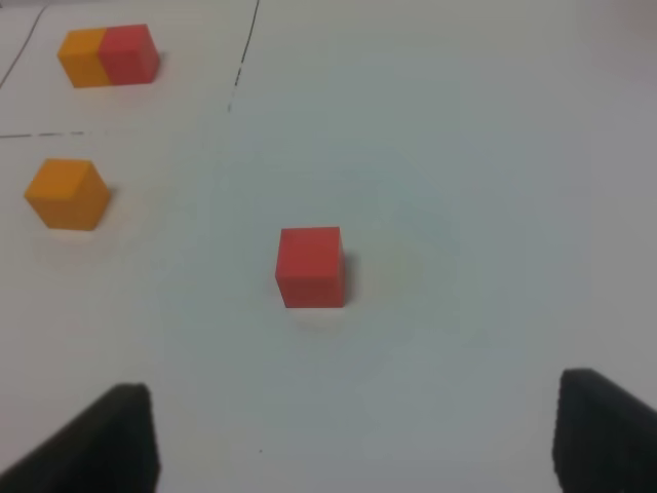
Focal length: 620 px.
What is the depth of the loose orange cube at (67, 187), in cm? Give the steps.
Real size ≈ 5.5 cm
Edge pixels: (65, 229), (69, 160)
Size in pixels = sqrt((69 - 65)^2 + (229 - 160)^2) = 69 px
Depth = focal length * real size / size in pixels = 620 * 5.5 / 69 = 49.4 cm
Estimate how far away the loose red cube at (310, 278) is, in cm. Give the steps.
Real size ≈ 5.4 cm
Edge pixels: (310, 228), (310, 307)
Size in pixels = 307 - 228 = 79 px
Depth = focal length * real size / size in pixels = 620 * 5.4 / 79 = 42.4 cm
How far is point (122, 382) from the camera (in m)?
0.403
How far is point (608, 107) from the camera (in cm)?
51.3
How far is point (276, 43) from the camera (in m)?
0.632
